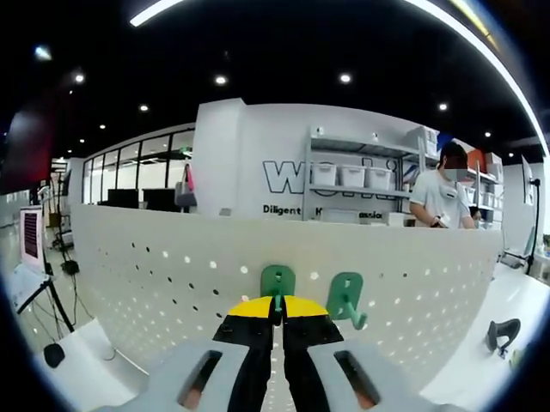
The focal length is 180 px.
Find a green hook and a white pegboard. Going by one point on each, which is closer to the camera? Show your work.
Green hook: at (278, 281), depth ≈ 12.4 cm
White pegboard: at (155, 275), depth ≈ 14.4 cm
Compare the depths: 12.4 < 14.4
Closer: green hook
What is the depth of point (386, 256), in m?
0.12
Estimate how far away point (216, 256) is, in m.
0.13
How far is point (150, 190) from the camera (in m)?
3.06
